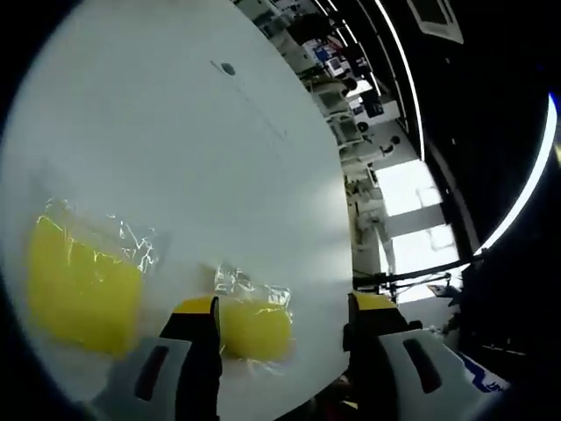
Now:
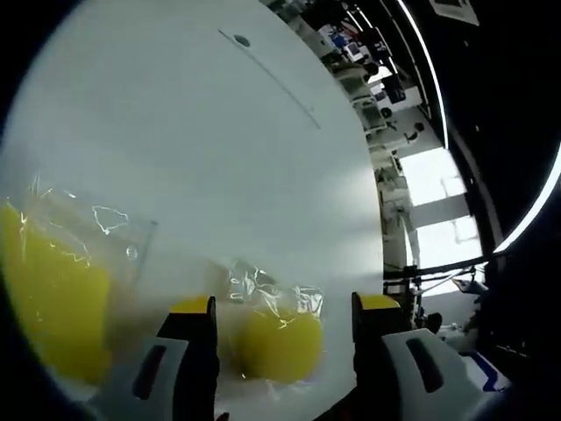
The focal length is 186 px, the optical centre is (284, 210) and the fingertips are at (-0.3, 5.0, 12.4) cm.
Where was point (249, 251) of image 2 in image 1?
[231, 254]
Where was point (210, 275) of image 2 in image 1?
[201, 274]
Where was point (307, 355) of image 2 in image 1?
[277, 340]
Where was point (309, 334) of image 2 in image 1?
[279, 322]
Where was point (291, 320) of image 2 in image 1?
[264, 309]
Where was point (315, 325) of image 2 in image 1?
[283, 316]
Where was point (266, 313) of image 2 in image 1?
[243, 301]
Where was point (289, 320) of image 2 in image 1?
[262, 309]
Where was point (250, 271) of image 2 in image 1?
[232, 270]
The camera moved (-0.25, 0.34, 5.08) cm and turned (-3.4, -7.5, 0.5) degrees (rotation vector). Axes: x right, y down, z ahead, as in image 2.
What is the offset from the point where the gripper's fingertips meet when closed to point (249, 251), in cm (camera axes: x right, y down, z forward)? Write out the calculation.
Same point in image 1: (231, 254)
Lens distortion: small
With the camera's turn undone = (231, 254) rotated by (3.4, 7.5, -0.5) degrees = (257, 242)
Parallax in y = 242 − 251 = -9 px, too small to triangulate
Estimated depth ≈ 16.6 cm
Right of the camera = (x − centre x) × depth / focal length = (249 − 284) × 16.6 / 186 = -3.1 cm
Down from the camera = (y − centre y) × depth / focal length = (251 − 210) × 16.6 / 186 = 3.7 cm
From the fingertips = (right, down, depth) − fingertips = (-3.1, 3.7, 16.6) − (-0.3, 5.0, 12.4) = (-2.8, -1.3, 4.2) cm
Would the fingertips close on that exact spot? no
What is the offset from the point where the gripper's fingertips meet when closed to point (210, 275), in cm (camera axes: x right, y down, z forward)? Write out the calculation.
Same point in image 1: (201, 274)
Lens distortion: too large to triangulate
Estimated depth ≈ 13.0 cm
Right of the camera ≈ -5.7 cm
Down from the camera ≈ 5.1 cm
From the fingertips = (right, down, depth) − fingertips = (-5.7, 5.1, 13.0) − (-0.3, 5.0, 12.4) = (-5.4, 0.1, 0.6) cm
Would the fingertips close on that exact spot? no
